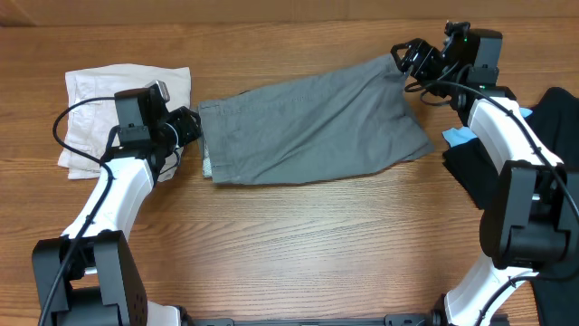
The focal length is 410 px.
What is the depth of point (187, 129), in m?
0.776
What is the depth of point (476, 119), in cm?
63.6
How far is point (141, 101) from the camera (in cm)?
66.7
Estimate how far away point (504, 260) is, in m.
0.507
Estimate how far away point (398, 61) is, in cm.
81.8
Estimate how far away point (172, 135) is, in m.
0.749
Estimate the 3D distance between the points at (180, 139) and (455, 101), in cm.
49.2
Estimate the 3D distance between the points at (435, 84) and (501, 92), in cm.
14.6
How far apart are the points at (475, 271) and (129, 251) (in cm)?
47.4
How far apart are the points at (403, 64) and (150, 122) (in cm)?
47.8
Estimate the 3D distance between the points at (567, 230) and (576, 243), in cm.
1.9
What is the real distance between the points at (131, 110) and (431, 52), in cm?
54.5
